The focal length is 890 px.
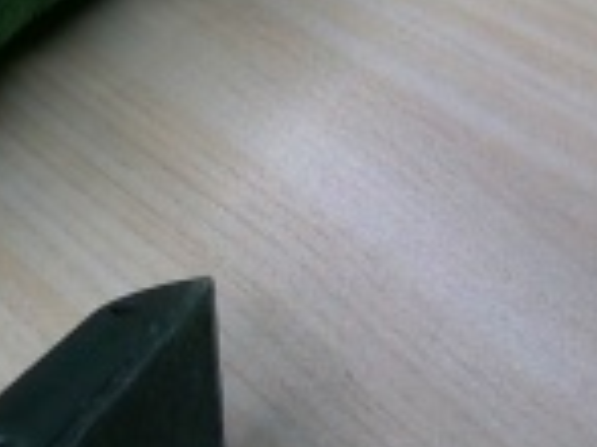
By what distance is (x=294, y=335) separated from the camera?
0.114 m

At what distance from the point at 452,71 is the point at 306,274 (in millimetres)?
40

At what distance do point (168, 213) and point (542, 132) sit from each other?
54 mm

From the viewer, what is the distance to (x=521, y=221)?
0.117 meters

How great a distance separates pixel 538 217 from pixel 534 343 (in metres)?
0.019

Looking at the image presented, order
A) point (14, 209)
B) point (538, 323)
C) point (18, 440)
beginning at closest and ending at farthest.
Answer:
point (18, 440)
point (538, 323)
point (14, 209)

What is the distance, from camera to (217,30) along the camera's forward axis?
144 millimetres

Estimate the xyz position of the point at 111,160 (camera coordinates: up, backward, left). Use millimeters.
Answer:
(9, -133, 26)

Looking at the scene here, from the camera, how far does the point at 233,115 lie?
134 millimetres

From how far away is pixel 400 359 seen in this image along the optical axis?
110mm

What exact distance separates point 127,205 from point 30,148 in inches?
0.73

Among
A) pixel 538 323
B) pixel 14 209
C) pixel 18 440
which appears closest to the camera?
pixel 18 440

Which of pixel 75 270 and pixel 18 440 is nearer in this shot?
pixel 18 440

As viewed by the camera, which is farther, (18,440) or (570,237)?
(570,237)

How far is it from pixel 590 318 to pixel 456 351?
1.8 cm

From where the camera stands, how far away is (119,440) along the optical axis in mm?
70

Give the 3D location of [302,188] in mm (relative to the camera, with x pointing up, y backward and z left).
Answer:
(5, -126, -1)

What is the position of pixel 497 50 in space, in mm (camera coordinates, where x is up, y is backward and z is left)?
(26, -133, -30)

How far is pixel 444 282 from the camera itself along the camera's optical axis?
11.4 cm

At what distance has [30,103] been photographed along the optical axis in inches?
5.56

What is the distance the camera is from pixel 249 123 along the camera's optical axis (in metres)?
0.133
